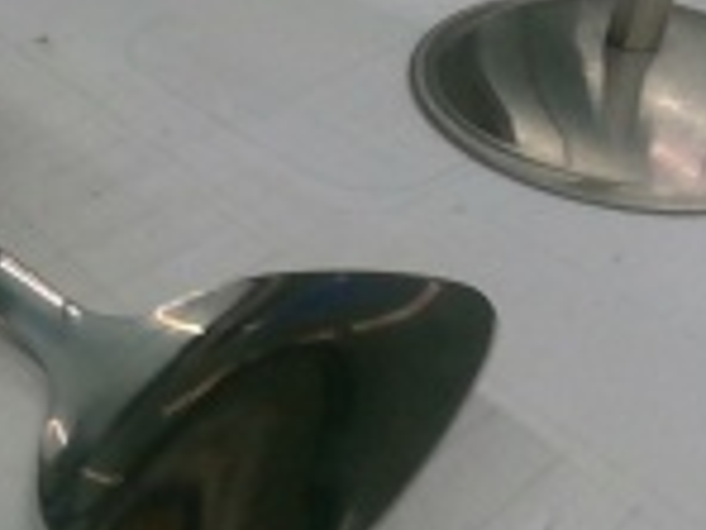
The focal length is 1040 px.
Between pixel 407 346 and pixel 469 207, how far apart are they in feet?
0.432

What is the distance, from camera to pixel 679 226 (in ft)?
1.037

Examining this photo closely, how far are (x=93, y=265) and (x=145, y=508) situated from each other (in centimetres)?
10.9

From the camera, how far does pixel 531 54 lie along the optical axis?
375 mm

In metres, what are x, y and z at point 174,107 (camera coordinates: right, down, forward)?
(-0.063, -0.055, 0.353)

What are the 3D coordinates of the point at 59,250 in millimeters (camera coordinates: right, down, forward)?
(-85, -4, 291)

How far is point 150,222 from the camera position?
11.96 inches

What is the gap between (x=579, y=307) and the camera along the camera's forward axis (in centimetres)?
28.6

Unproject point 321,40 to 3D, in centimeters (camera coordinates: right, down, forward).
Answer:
(-1.3, -8.6, 39.5)

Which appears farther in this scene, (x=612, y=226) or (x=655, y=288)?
(x=612, y=226)

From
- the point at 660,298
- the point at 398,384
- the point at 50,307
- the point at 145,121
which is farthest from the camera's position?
the point at 145,121

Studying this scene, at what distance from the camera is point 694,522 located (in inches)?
9.24

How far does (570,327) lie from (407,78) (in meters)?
0.133

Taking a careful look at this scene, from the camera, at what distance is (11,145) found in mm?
331

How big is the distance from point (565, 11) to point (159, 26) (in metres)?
0.155

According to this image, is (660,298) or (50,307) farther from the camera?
(660,298)

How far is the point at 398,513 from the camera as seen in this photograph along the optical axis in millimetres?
230

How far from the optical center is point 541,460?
244 millimetres

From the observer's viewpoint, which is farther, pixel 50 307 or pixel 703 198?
pixel 703 198

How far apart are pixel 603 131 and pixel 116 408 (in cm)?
19.5

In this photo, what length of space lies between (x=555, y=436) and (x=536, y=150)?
0.367 feet

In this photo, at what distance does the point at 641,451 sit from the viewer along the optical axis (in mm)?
249

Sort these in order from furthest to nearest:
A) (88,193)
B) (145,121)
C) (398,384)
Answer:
(145,121)
(88,193)
(398,384)
